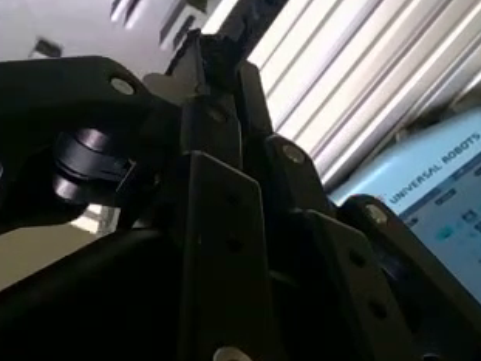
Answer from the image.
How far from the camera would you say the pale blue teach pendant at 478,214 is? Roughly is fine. Maybe 49 cm.
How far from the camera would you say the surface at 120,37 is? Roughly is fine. Maybe 39 cm.
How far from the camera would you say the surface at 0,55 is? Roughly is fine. Maybe 39 cm.
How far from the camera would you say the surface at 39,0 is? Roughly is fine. Maybe 37 cm.
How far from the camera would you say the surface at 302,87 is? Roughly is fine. Maybe 44 cm.
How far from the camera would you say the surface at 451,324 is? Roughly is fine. Maybe 10 cm.
